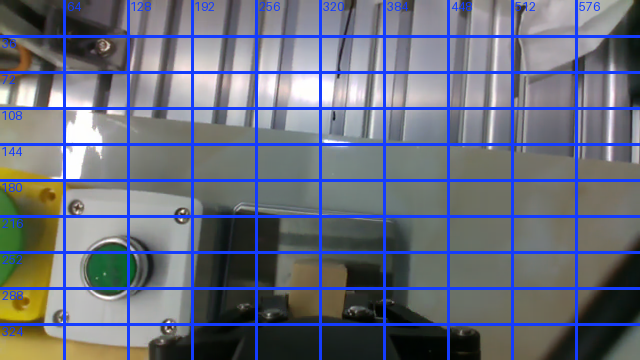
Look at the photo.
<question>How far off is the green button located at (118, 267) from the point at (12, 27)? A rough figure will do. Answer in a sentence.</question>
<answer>It comes to 6 in.</answer>
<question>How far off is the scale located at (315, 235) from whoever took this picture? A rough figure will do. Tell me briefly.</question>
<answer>11 in from the camera.</answer>
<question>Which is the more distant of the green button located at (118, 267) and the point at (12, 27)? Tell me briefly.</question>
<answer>Looks like the point at (12, 27).</answer>
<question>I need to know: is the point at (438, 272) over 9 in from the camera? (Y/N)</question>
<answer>Y</answer>
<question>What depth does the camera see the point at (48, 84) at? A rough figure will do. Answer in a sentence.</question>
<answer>The depth is 12 in.</answer>
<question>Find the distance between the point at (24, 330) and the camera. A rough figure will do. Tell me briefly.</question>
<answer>Estimated at 9 in.</answer>
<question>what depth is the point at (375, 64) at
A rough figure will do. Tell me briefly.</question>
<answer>Somewhere near 12 in.</answer>
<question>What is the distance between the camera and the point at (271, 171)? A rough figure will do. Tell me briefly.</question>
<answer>Approximately 12 in.</answer>
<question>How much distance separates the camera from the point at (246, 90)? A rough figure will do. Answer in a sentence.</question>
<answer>That's 12 in.</answer>
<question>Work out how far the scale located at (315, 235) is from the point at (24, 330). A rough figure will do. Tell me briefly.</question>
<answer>About 6 in, straight-line.</answer>
